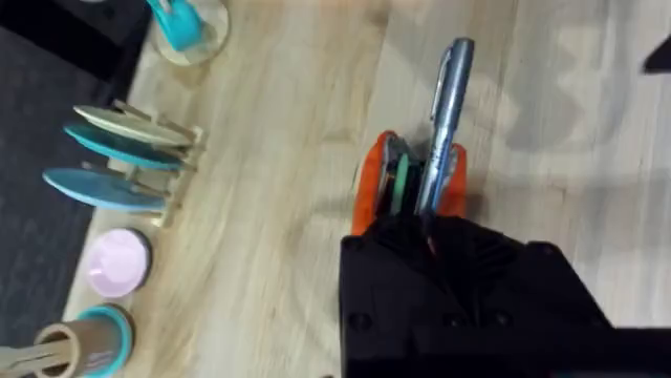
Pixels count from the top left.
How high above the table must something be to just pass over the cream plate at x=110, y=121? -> Its top is 4.6 in up.
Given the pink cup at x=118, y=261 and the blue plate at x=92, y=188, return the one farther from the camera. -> That would be the pink cup.
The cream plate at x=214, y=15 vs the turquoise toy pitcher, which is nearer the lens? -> Going with the turquoise toy pitcher.
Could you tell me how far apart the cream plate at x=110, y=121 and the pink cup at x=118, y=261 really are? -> Around 7.0 in.
